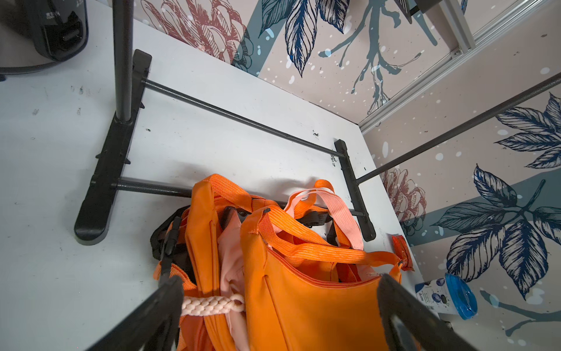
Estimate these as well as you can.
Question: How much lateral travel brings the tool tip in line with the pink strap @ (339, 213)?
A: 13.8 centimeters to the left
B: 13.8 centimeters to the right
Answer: B

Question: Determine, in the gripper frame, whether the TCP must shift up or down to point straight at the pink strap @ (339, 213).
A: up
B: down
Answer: B

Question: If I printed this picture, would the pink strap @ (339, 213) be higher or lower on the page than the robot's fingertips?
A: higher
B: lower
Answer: A

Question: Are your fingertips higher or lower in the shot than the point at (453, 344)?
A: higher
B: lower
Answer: A

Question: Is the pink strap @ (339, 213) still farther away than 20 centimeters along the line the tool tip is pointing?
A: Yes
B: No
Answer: A

